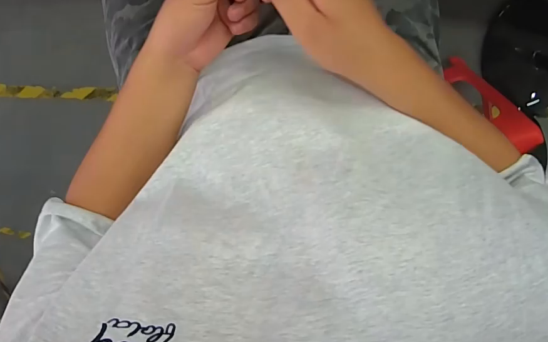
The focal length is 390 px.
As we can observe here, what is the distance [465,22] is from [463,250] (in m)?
1.101

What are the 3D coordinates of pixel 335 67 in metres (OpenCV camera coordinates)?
(0.049, -0.080, 0.291)

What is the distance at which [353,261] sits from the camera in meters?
0.237

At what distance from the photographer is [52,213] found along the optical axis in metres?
0.355

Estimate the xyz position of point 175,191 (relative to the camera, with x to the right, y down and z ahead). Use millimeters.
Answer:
(-88, 20, 336)

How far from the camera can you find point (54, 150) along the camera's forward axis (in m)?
1.183

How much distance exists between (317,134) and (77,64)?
1038mm

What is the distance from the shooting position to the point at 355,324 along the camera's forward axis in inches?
8.24

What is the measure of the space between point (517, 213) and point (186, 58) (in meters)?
0.317

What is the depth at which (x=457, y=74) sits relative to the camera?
945 millimetres

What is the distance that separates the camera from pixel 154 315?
0.728 feet

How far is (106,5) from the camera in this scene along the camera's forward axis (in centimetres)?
48.8

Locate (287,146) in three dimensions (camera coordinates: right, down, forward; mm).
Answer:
(11, -21, 322)

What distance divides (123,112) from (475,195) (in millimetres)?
317

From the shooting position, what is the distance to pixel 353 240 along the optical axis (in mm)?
248

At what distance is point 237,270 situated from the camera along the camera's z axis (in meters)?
0.253
